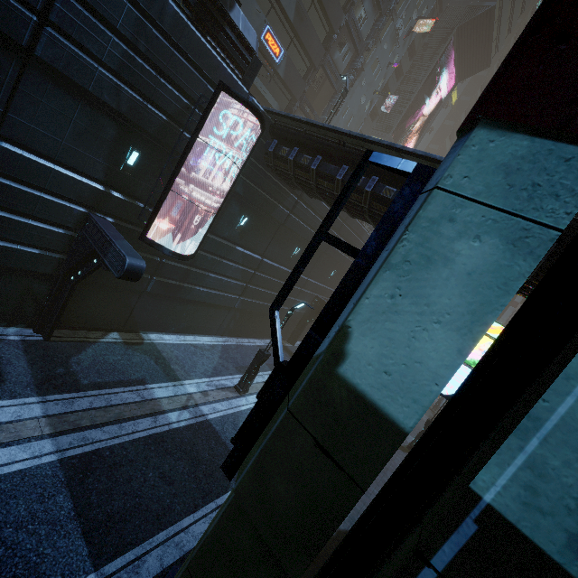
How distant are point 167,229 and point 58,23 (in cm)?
660

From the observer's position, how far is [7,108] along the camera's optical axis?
7.81 metres

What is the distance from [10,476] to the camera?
6.51 meters

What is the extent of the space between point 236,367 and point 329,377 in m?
15.3

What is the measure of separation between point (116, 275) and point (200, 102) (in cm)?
711

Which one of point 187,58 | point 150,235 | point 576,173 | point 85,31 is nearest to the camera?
point 576,173

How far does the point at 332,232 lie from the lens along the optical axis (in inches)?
853

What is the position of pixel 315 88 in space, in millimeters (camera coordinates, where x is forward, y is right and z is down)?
(31250, 2881, -21729)

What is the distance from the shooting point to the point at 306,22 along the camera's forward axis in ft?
71.8

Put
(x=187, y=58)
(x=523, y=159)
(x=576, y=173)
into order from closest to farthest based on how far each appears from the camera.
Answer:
(x=576, y=173), (x=523, y=159), (x=187, y=58)

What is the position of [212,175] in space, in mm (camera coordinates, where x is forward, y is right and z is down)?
(12516, -3305, -4908)

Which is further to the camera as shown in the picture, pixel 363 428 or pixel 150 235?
pixel 150 235

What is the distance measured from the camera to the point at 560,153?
170 cm

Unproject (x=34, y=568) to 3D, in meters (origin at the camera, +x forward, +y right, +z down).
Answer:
(5.48, -4.82, 5.30)

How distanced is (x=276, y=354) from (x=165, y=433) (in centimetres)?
916

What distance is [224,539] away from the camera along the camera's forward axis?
247 cm

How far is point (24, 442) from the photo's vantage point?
7285 millimetres

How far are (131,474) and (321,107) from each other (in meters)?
39.1

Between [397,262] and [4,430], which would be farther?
[4,430]

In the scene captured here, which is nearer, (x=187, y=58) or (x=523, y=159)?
(x=523, y=159)

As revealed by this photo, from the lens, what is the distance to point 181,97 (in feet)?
33.4

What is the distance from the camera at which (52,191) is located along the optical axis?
29.7 feet

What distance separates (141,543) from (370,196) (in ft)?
38.8
